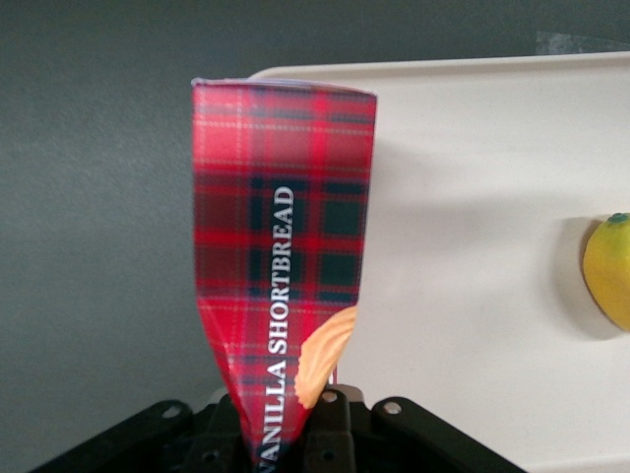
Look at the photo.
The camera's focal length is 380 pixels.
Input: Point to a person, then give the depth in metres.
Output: person not found
